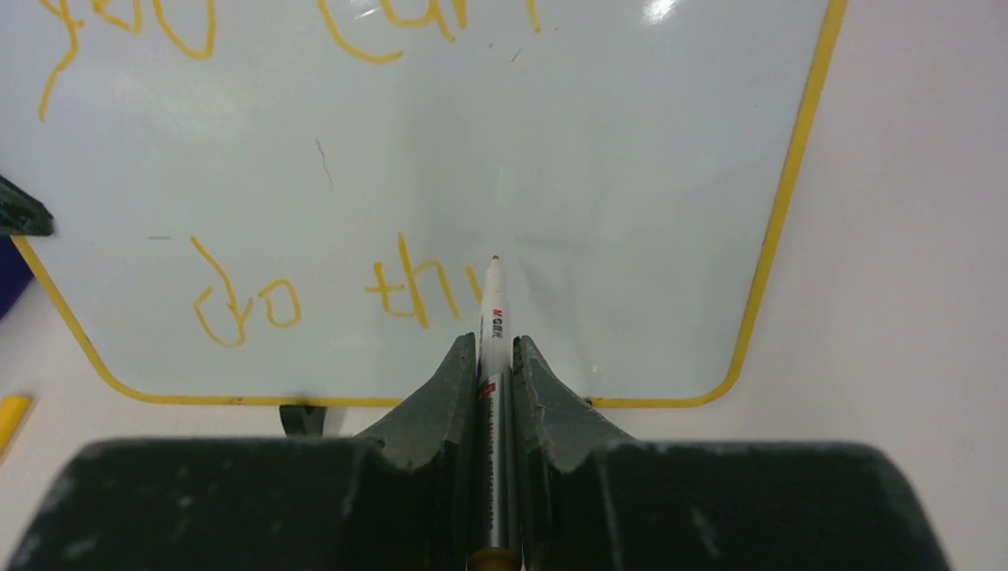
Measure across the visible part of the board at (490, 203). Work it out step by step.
Actual span: about 33.9 cm
Opposite edges: (44, 203), (787, 203)
Span in pixels = 787 - 44 = 743 px
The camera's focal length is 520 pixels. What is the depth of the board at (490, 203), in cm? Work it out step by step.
Depth = focal length * actual span / span in pixels = 520 * 33.9 / 743 = 23.7 cm
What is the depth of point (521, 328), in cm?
26.3
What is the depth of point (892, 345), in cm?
32.4
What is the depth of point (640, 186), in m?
0.22
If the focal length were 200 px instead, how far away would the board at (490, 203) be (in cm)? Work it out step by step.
Depth = focal length * actual span / span in pixels = 200 * 33.9 / 743 = 9.1 cm
